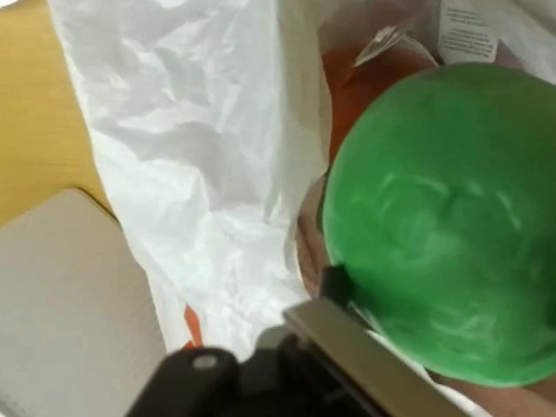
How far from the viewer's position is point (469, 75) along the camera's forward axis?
14.3 centimetres

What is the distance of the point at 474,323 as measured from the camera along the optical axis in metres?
0.128

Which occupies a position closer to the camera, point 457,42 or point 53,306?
point 457,42

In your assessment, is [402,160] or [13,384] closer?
[402,160]

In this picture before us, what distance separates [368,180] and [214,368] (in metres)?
0.056

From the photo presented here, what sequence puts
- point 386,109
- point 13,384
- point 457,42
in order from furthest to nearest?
point 13,384 → point 457,42 → point 386,109

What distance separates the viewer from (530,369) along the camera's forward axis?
0.133 metres

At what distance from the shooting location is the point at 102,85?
242 mm

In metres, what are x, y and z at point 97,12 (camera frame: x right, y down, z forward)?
(-0.065, -0.072, 0.241)

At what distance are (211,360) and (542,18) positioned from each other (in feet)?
0.657

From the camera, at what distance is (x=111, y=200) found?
10.19 inches

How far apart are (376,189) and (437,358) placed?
0.135 feet

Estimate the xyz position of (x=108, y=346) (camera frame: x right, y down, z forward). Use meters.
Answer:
(-0.111, 0.092, 0.437)

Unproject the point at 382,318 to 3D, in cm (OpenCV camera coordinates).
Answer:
(2.4, 2.5, 14.2)

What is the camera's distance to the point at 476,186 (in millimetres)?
124

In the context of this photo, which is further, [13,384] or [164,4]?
[13,384]

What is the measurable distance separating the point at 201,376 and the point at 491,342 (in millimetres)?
62

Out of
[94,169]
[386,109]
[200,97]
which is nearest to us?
[386,109]

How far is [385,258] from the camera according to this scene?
0.137 meters

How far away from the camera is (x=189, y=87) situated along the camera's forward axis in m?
0.226

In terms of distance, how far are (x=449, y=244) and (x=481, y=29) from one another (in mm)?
159

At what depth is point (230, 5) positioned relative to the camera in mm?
207

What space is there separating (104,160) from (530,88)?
0.169 meters
